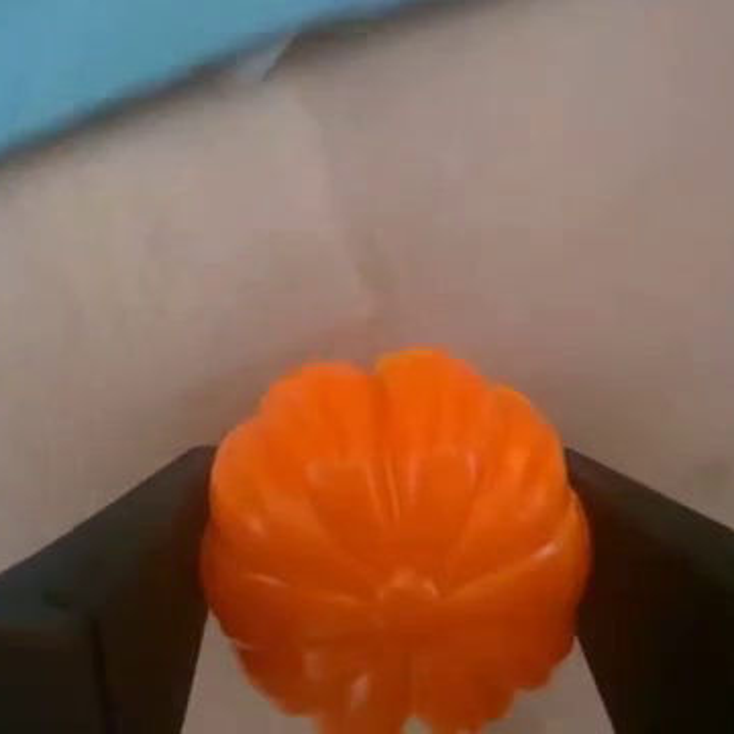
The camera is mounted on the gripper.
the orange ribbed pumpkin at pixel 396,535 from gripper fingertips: 3.4 centimeters
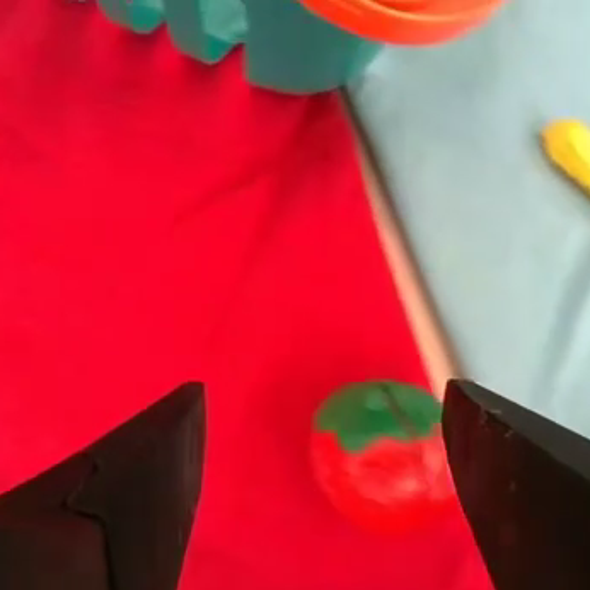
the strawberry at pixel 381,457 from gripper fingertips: 5.2 centimeters
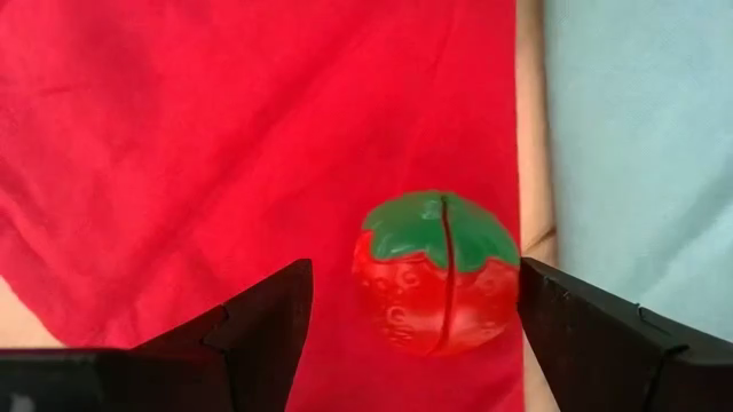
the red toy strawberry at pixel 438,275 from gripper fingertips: 2.6 centimeters
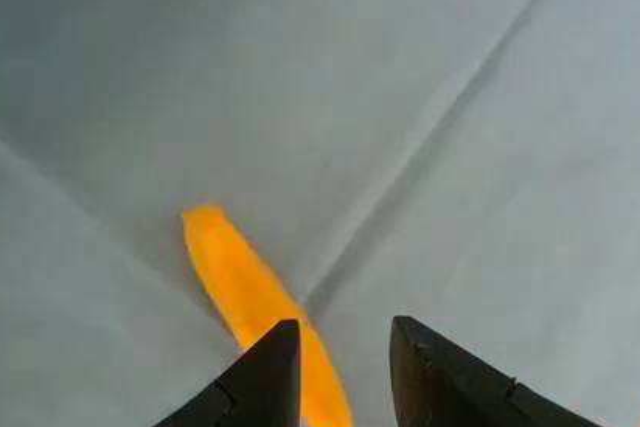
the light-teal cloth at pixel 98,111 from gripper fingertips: 8.1 centimeters
